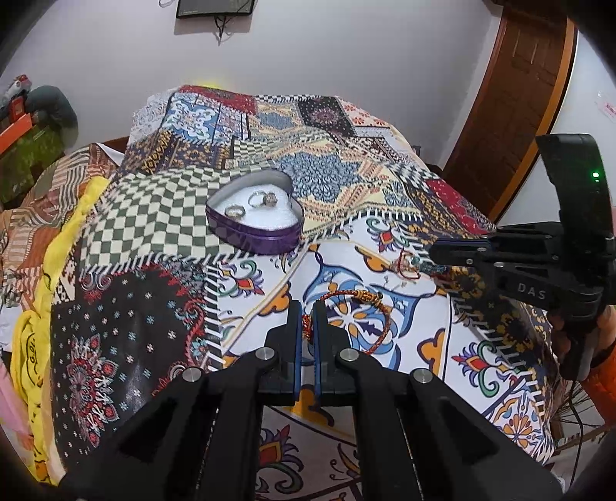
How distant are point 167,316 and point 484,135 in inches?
86.94

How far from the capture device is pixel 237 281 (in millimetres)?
202

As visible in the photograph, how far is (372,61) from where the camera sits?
3.761 feet

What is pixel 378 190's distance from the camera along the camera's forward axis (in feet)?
0.913

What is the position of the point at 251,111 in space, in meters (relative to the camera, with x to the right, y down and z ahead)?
(-0.165, -0.394, 0.592)

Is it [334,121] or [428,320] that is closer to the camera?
[428,320]

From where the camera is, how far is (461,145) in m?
1.654

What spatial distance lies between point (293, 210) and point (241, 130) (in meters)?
0.378

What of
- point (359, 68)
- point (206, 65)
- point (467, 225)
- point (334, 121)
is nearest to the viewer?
point (467, 225)

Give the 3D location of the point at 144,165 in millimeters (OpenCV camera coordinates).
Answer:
(-267, -135, 301)

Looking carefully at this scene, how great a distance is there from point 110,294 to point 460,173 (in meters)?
2.290

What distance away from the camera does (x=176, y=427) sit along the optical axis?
0.042 metres

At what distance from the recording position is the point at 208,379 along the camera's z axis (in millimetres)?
67

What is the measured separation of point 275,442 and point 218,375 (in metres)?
0.068

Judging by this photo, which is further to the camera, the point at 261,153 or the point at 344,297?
the point at 261,153

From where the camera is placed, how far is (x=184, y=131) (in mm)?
400

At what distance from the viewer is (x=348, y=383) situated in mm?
69
